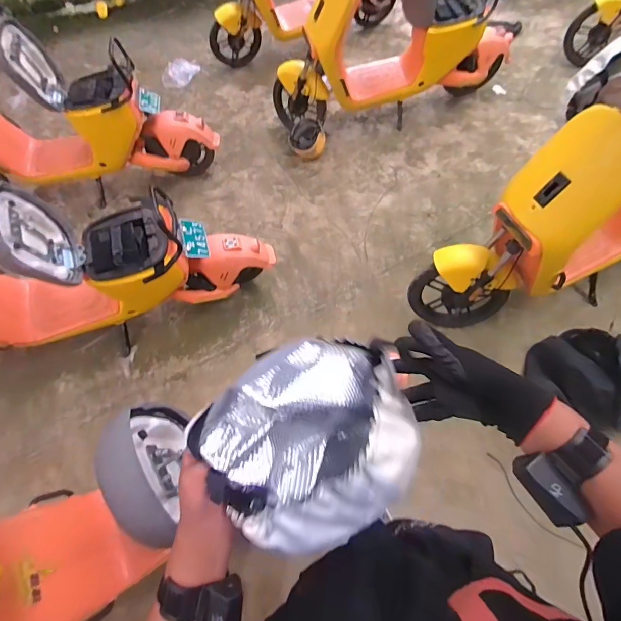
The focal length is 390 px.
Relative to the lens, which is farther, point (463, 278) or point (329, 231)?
point (329, 231)

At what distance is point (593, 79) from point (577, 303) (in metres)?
0.932

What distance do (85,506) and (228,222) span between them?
1.441 meters

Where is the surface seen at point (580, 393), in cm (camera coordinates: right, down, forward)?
(101.1, 30.9, 146.7)

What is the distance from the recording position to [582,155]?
106.5cm

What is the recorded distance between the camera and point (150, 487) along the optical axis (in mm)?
622

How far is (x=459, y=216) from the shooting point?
204.7cm

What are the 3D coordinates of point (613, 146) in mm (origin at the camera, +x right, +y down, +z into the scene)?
(783, -423, 1012)

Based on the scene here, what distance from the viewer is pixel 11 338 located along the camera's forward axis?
1522mm

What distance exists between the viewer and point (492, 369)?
45.2 centimetres

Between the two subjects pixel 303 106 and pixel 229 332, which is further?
pixel 303 106

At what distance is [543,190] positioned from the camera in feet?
3.806

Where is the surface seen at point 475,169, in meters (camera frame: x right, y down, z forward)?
(0.925, -0.786, 2.191)

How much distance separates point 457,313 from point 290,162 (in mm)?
1344

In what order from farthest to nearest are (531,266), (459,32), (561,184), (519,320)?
(459,32), (519,320), (531,266), (561,184)

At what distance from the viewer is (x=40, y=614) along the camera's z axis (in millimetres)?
855

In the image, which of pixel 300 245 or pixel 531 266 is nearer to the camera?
pixel 531 266

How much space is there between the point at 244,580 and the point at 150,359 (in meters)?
0.938

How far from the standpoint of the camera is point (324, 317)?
5.923 feet

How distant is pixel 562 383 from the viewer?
4.989 feet

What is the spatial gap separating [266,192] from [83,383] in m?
1.327

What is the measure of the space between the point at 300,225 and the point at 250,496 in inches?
69.89

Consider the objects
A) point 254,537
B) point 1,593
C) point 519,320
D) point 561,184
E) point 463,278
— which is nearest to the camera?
point 254,537
